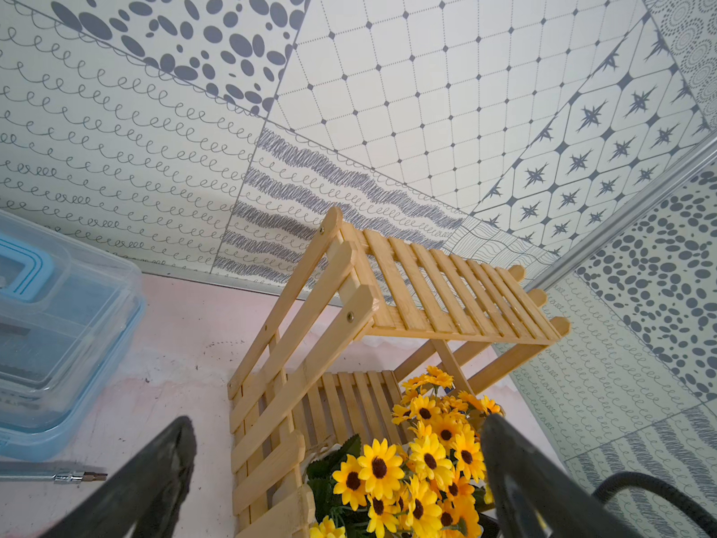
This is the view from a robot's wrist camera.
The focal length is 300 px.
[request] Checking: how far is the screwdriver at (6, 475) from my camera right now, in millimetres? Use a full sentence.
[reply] The screwdriver at (6, 475) lies at roughly 236 mm from the camera.
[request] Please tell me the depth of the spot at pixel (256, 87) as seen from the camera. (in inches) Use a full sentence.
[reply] Seen from the camera, the spot at pixel (256, 87) lies at a depth of 13.6 in.
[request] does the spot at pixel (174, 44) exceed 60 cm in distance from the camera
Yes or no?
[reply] no
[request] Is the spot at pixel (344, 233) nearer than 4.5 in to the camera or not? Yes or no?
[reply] no
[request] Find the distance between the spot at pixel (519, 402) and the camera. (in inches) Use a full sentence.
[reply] The spot at pixel (519, 402) has a depth from the camera of 29.8 in.
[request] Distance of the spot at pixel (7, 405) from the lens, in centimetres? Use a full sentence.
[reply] Relative to the camera, the spot at pixel (7, 405) sits at a depth of 21.2 cm.
